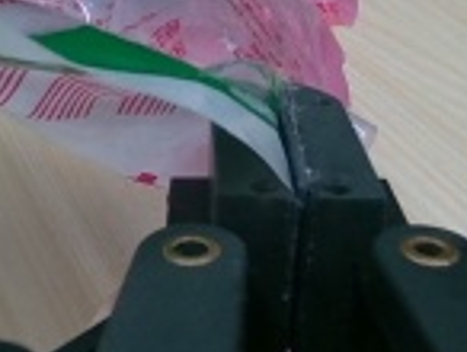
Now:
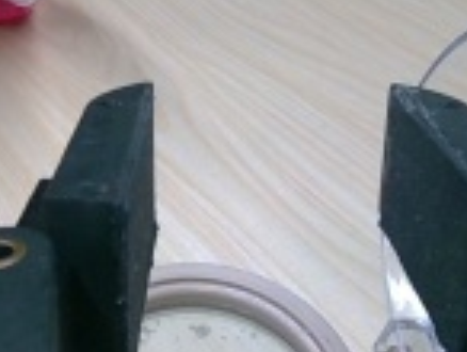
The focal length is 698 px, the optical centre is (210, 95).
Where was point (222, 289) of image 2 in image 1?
hidden
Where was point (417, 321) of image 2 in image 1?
out of view
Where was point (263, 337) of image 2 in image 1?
hidden
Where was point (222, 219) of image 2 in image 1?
hidden
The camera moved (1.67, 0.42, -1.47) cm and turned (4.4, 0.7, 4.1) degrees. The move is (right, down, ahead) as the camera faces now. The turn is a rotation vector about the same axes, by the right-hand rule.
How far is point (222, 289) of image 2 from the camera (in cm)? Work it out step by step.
Same point in image 1: hidden, so can't triangulate
Estimated depth ≈ 17.9 cm
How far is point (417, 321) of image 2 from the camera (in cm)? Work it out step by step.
Same point in image 1: out of view, so can't triangulate
Estimated depth ≈ 15.4 cm
